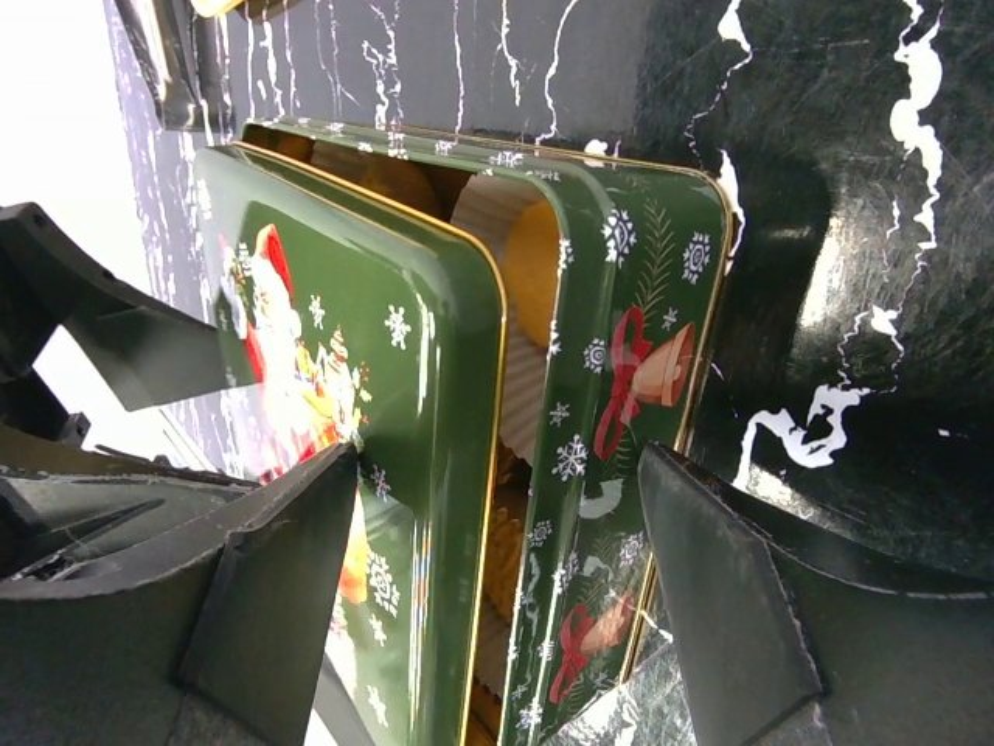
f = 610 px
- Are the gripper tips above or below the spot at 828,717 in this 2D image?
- Above.
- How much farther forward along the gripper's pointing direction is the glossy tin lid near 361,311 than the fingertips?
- Roughly 1.9 cm.
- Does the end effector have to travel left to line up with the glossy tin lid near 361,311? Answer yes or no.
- Yes
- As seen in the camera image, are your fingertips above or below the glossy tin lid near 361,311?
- Below.
